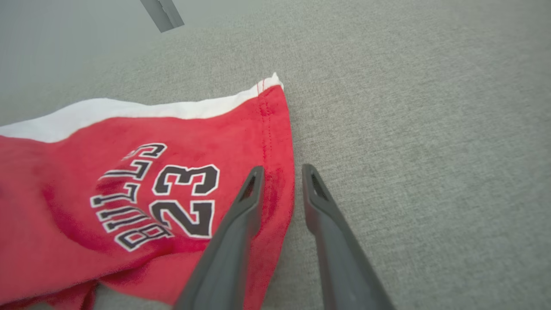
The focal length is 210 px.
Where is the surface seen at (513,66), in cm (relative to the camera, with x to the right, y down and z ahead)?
(15.5, -5.7, 13.1)

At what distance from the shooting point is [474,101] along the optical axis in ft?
0.404

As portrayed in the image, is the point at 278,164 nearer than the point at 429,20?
Yes

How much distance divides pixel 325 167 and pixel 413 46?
0.412 ft

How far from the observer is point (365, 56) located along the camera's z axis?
0.165 m

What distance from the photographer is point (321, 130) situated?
0.134 m

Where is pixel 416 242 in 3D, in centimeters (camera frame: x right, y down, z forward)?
(6.2, 3.9, 9.4)

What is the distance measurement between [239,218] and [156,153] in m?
0.073

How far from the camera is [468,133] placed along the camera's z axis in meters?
0.113

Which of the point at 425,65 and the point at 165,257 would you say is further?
the point at 425,65

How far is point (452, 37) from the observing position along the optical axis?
6.24 inches

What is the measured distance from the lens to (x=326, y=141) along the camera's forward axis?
12.9 cm

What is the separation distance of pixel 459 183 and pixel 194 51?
9.90 inches

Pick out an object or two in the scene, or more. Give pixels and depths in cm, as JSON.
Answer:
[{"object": "shorts", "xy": [86, 151], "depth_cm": 13.3}]

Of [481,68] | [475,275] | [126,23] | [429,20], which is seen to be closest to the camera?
[475,275]

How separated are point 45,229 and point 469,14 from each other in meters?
0.327

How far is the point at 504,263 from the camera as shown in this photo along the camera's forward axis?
0.083 m

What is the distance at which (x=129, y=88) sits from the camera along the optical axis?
20.9 cm
